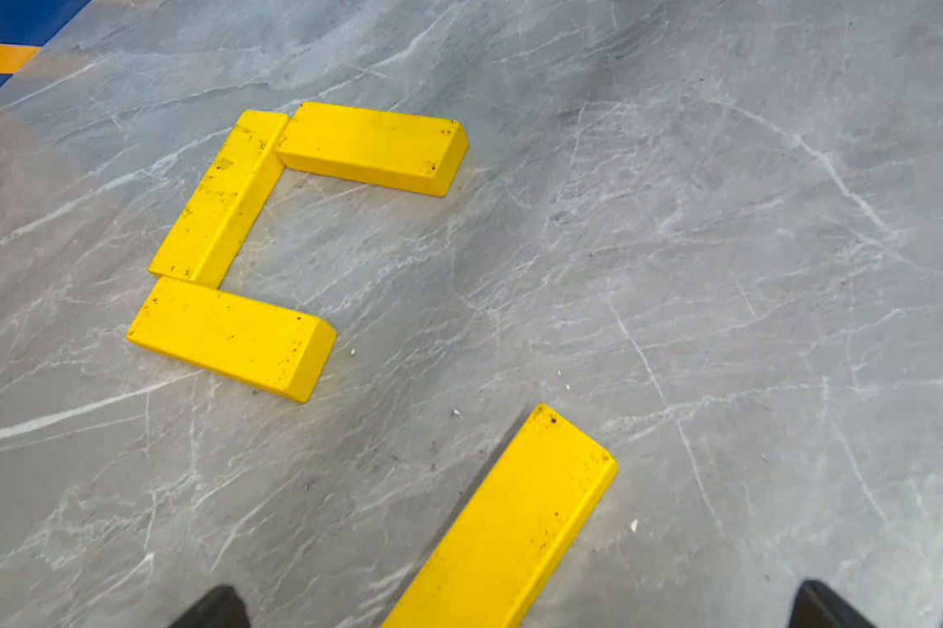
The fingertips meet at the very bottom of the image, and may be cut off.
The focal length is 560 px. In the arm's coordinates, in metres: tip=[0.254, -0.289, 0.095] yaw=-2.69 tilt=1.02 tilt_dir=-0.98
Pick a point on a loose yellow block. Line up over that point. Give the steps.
Loose yellow block: at (487, 575)
Where the gripper would land: (585, 625)
Error right in the picture ≈ -0.026 m
Error up in the picture ≈ 0.011 m
Picture right, in the arm's axes = (cos(yaw), sin(yaw)) = (cos(-2.69), sin(-2.69)) = (-0.900, -0.436)
Picture up, in the arm's axes = (-sin(yaw), cos(yaw)) = (0.436, -0.900)
Move = error right · picture right + error up · picture up = -0.026 · (-0.900, -0.436) + 0.011 · (0.436, -0.900) = (0.028, 0.001) m
Target = tip + move = (0.254, -0.289) + (0.028, 0.001) = (0.282, -0.288) m
Distance to move = √(0.028² + 0.001²) = 0.028 m
Already lined up (within 0.02 m)? 0.028 ≥ 0.02, so no
